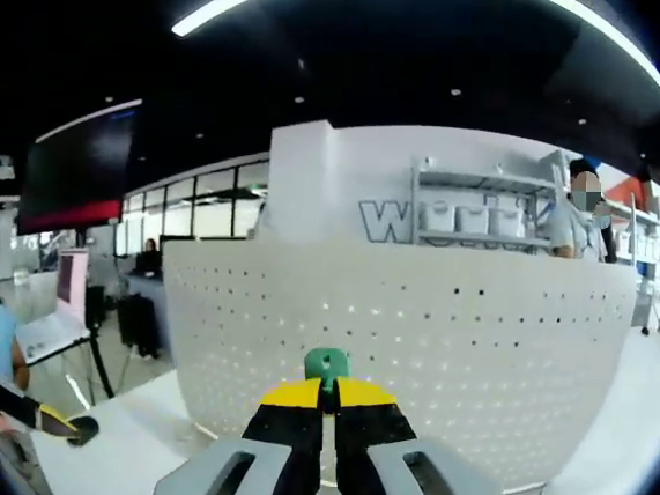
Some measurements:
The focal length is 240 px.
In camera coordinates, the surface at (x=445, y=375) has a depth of 8 inches.
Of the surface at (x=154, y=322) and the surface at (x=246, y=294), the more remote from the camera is the surface at (x=154, y=322).
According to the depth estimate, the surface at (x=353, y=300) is 9 inches from the camera.
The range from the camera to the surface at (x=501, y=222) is 67 inches.
